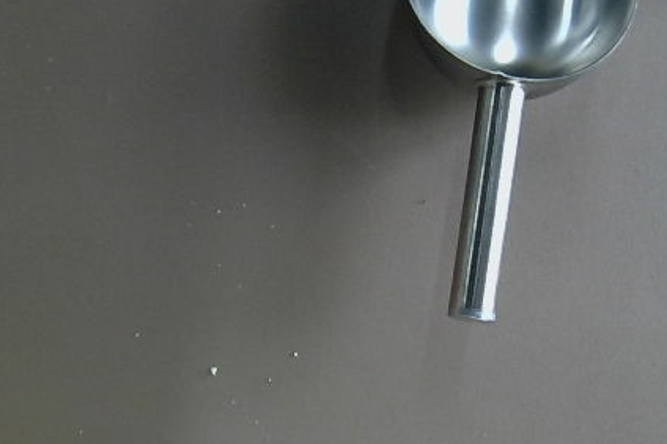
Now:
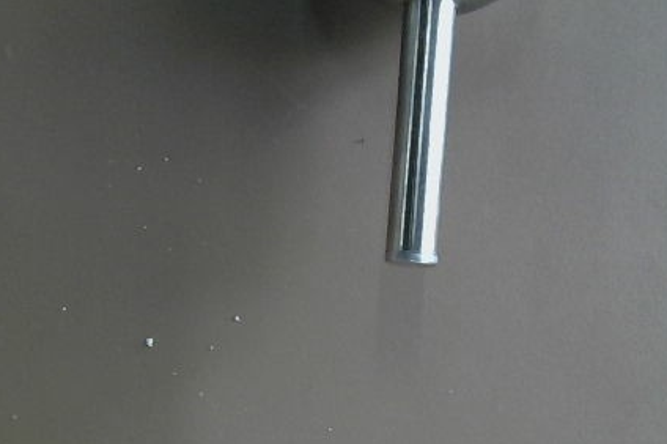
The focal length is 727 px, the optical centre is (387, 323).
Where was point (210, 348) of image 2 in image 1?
[268, 380]
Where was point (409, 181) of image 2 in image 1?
[475, 246]
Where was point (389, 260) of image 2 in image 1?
[452, 315]
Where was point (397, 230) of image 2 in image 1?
[461, 288]
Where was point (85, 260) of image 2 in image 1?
[161, 291]
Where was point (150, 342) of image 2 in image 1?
[214, 371]
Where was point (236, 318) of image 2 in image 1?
[295, 354]
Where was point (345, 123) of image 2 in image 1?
[408, 185]
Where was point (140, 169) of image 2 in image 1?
[220, 212]
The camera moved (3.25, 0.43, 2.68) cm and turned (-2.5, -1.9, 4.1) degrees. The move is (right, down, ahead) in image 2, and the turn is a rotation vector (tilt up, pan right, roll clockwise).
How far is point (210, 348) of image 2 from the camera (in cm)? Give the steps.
Match in image 1: (268, 380)
Lens distortion: small
Corrected for the turn = (268, 380) rotated by (2.5, 1.9, -4.1) degrees = (296, 355)
Disparity in x = 296 - 210 = 86 px
Pixels from centre = 296 - 387 = -91 px
Depth = (focal length · move right - pixels from centre · move ahead) / disparity = (727 · 3.25 - (-91) · 2.68) / 86 = (2362.75 - (-243.88)) / 86 = 2606.63 / 86 = 30.3 cm
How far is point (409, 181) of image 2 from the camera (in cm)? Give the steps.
Match in image 1: (475, 246)
Lens distortion: small
Corrected for the turn = (475, 246) rotated by (2.5, 1.9, -4.1) degrees = (493, 206)
Disparity in x = 493 - 409 = 84 px
Pixels from centre = 493 - 387 = 106 px
Depth = (focal length · move right - pixels from centre · move ahead) / disparity = (727 · 3.25 - 106 · 2.68) / 84 = (2362.75 - 284.08) / 84 = 2078.67 / 84 = 24.7 cm
